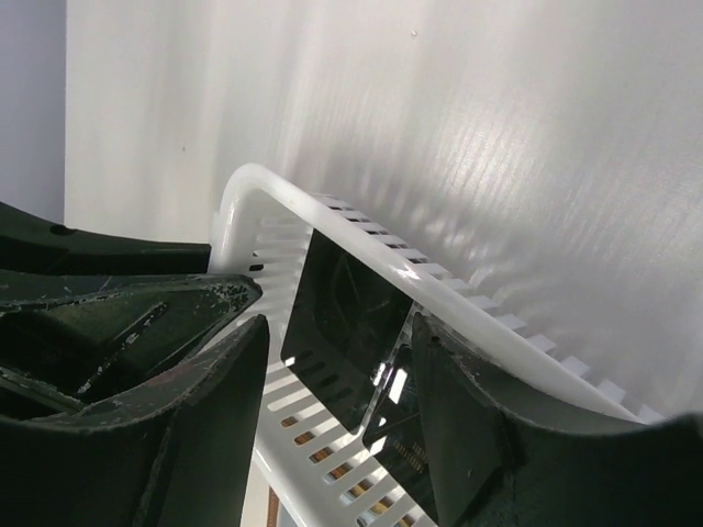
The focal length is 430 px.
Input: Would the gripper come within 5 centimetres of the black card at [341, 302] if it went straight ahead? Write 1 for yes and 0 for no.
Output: 1
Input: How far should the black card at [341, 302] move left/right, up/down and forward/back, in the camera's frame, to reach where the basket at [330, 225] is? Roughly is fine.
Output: left: 0 centimetres, up: 3 centimetres, back: 5 centimetres
